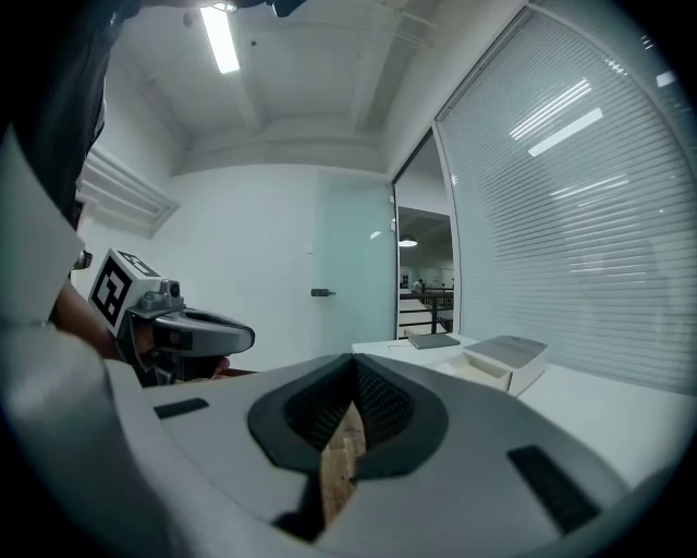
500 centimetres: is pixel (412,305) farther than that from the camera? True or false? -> False
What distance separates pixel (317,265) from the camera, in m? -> Approx. 1.563 metres
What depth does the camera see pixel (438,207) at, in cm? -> Approx. 204.7 centimetres
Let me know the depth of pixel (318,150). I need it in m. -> Approx. 1.753 metres
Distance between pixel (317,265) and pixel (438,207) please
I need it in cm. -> Approx. 181.7 centimetres
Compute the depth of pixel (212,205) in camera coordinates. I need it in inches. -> Approx. 56.5 inches
